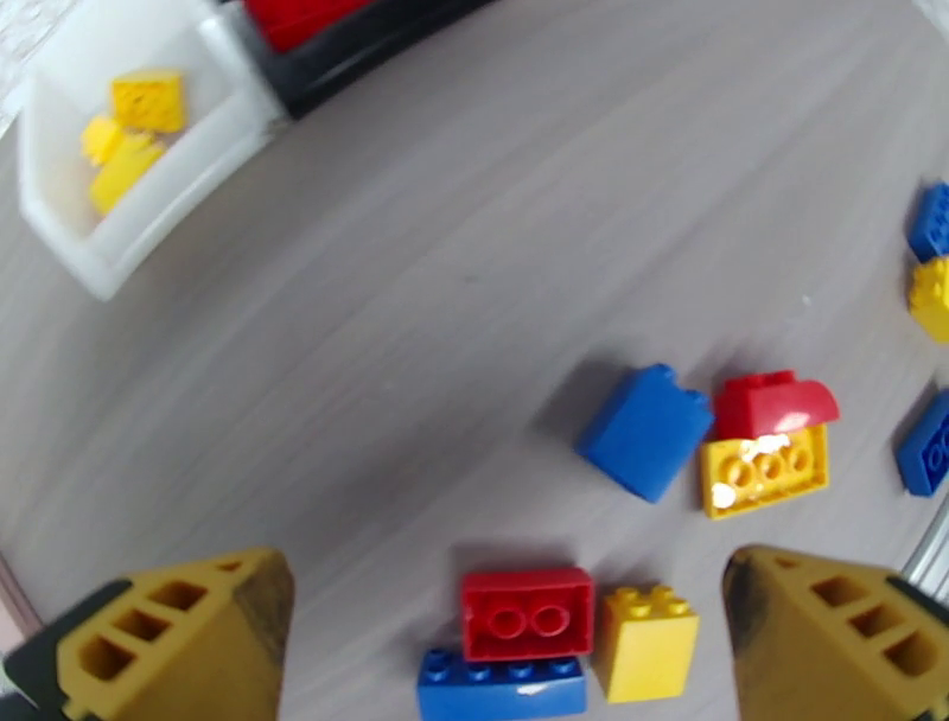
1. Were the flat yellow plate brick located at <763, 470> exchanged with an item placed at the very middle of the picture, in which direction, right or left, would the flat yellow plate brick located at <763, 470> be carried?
left
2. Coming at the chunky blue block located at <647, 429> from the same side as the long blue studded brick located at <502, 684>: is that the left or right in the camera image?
left
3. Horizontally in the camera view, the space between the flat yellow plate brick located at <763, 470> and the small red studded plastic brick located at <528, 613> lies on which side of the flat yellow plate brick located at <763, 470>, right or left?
left
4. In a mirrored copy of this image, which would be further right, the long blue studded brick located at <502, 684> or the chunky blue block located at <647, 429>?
the long blue studded brick
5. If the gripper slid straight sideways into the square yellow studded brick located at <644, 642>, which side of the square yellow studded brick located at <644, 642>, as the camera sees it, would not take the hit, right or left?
right
